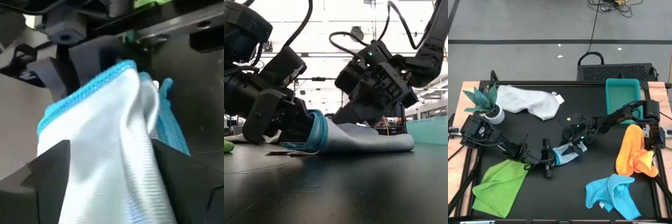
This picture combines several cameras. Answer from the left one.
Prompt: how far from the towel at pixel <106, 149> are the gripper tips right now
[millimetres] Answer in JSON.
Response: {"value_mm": 8}

